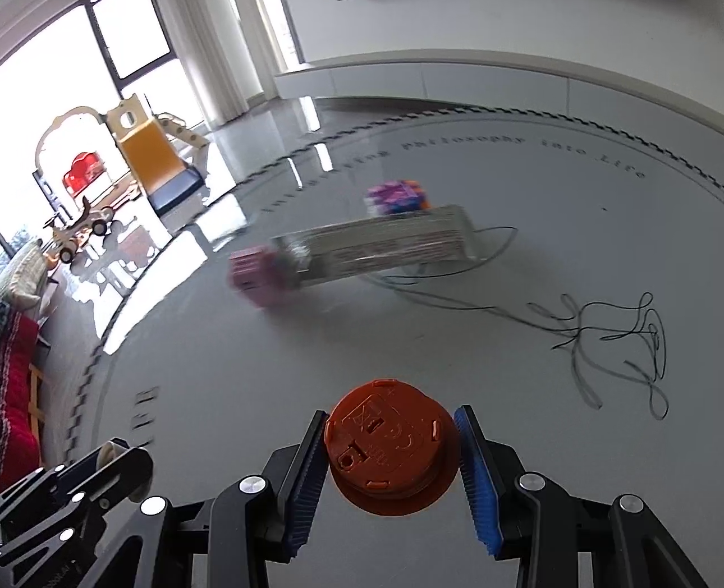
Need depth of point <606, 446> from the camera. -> About 127 millimetres.
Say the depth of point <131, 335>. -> About 292 millimetres.
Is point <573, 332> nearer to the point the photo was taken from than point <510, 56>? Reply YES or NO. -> YES.
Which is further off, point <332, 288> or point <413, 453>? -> Point <332, 288>.
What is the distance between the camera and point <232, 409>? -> About 204 millimetres.
